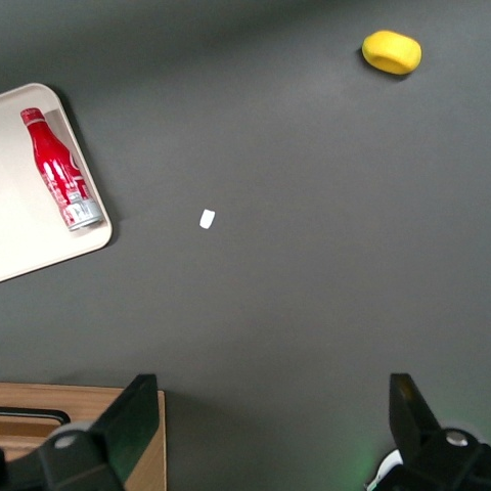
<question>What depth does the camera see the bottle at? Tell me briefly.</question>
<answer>That's 58.6 cm.</answer>
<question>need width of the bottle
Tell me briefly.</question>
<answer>5.1 cm or so.</answer>
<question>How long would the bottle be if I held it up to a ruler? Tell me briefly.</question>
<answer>I make the bottle about 19.1 cm.</answer>
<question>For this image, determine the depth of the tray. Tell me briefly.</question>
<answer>About 64.2 cm from the camera.</answer>
